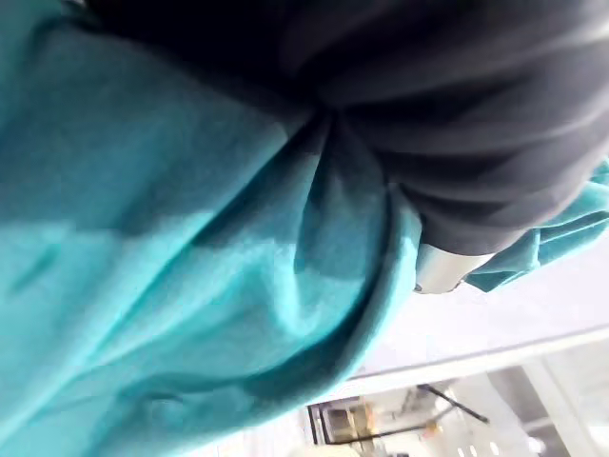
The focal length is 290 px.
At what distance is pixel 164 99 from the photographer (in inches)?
2.59

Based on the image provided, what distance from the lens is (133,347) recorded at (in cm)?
7.7

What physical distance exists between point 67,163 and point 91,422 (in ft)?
0.244

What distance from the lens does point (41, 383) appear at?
6.7cm

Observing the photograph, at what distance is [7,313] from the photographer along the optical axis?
61 millimetres

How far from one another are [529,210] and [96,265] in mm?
109

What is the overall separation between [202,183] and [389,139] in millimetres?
49

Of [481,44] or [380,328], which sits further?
[380,328]

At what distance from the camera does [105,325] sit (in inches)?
2.73

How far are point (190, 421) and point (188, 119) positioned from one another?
0.082 metres

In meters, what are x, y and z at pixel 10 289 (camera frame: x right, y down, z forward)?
(-0.064, 0.011, 0.060)

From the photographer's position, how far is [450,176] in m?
0.071

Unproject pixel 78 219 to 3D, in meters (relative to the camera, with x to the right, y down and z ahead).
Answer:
(-0.051, -0.004, 0.063)

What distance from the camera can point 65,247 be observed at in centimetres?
6.3

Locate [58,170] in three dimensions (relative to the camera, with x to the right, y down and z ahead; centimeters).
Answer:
(-5.3, -1.4, 6.0)

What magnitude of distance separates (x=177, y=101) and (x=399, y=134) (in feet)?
0.172

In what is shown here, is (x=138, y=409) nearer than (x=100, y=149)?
No

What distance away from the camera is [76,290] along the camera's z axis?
0.067m

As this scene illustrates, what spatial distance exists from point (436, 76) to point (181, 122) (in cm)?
5.7

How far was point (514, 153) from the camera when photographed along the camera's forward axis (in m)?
0.062

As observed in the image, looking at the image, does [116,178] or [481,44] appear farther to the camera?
[116,178]
